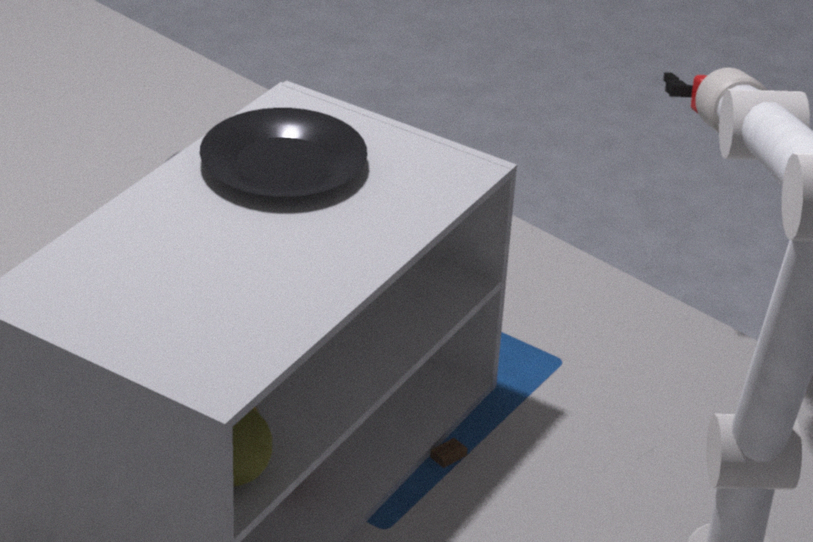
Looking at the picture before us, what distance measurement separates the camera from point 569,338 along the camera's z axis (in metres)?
2.093

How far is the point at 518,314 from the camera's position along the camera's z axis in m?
2.125

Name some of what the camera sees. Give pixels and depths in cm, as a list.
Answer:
- block (448, 452): 190.8 cm

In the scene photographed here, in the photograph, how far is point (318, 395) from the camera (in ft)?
5.773

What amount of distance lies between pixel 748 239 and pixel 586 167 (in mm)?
354

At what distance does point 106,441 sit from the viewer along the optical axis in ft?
5.288

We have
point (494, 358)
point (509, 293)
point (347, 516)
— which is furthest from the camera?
point (509, 293)

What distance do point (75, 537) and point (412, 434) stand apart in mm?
387

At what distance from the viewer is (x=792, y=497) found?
74.52 inches

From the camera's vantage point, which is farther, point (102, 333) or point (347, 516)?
point (347, 516)

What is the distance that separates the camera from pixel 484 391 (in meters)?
1.993

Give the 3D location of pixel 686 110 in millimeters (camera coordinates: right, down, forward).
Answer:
(560, -321, 3710)

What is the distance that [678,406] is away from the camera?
2003 millimetres

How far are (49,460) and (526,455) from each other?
1.687 ft

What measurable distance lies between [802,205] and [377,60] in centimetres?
247.6

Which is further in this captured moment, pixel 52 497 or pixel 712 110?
pixel 712 110

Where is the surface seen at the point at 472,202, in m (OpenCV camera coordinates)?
(0.063, -0.066, 1.791)

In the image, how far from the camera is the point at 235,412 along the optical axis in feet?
4.998
